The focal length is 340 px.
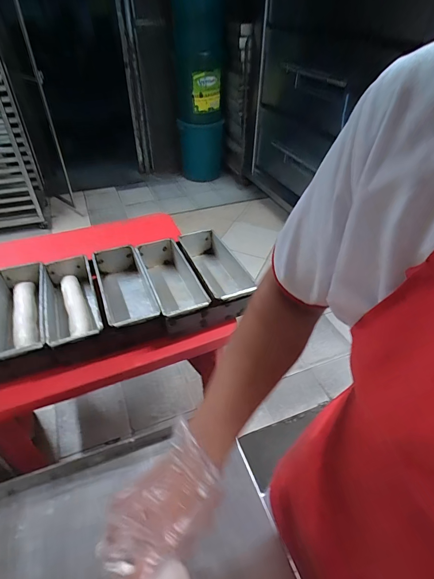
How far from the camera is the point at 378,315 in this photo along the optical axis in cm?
25.3

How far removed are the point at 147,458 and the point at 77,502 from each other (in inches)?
4.30

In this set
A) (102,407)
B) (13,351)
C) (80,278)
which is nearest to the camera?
(13,351)

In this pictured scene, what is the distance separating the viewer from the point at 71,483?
49.8 cm

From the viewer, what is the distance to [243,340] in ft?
1.309

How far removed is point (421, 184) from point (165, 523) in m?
0.367

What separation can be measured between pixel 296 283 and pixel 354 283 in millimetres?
108

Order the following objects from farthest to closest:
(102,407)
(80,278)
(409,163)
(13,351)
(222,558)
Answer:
1. (102,407)
2. (80,278)
3. (13,351)
4. (222,558)
5. (409,163)

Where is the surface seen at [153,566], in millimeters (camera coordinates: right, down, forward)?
(-59, 259, 315)

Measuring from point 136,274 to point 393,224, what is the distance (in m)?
1.016

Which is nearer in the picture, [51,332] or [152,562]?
[152,562]

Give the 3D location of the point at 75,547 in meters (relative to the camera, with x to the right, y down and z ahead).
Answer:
(-0.185, 0.337, 0.439)

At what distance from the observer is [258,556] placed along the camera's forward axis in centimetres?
42.8

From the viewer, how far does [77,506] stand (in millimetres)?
473

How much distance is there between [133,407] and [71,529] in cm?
115.1

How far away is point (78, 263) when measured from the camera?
3.615 feet

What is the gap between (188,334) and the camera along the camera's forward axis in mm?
962

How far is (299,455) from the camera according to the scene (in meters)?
0.543

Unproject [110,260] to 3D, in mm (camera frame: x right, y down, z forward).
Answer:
(-358, -98, 1134)

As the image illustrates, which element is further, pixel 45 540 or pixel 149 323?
pixel 149 323

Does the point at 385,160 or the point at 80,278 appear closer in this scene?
the point at 385,160

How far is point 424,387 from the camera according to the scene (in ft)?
0.652

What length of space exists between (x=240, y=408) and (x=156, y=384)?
1.310 metres
